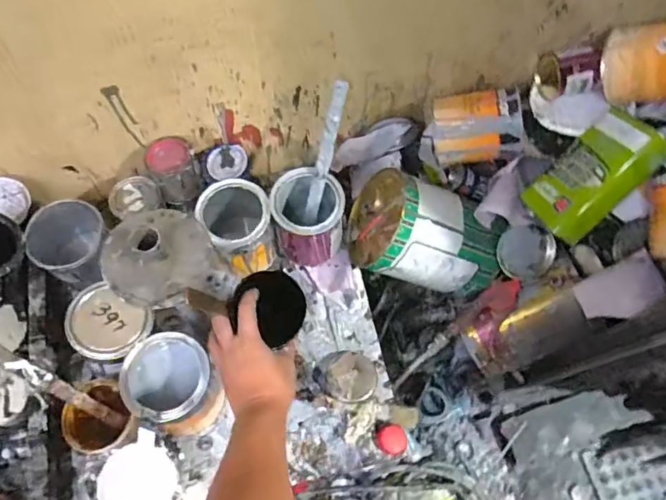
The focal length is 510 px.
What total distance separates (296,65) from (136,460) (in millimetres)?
561

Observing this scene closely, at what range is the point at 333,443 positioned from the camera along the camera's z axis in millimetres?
746

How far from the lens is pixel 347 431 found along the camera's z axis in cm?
74.4

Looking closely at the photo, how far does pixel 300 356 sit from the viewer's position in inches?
30.71

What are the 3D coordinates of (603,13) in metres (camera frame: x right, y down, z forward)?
(0.406, -0.355, 0.781)

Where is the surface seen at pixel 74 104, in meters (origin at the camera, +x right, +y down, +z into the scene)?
(-0.350, -0.197, 0.683)

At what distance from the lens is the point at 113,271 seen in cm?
52.5

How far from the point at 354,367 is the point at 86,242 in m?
0.449

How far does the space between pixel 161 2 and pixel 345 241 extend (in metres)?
0.459

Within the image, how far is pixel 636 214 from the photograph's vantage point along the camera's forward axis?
776mm

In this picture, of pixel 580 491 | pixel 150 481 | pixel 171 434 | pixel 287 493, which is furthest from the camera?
pixel 580 491

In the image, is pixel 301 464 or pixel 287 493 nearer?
pixel 287 493

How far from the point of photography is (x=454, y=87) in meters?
0.839

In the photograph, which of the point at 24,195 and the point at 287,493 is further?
the point at 24,195

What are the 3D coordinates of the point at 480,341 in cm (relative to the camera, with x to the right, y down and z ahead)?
(24.5, 15.3, 85.8)

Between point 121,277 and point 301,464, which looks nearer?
point 121,277

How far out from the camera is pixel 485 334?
854mm

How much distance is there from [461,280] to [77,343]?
571 mm

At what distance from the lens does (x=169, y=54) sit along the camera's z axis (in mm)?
650

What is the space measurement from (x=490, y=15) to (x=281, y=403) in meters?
0.624

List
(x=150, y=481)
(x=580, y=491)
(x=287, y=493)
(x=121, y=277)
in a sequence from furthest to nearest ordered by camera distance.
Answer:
1. (x=580, y=491)
2. (x=150, y=481)
3. (x=121, y=277)
4. (x=287, y=493)

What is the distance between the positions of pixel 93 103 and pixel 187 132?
137 mm

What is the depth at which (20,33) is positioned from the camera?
56.6 cm
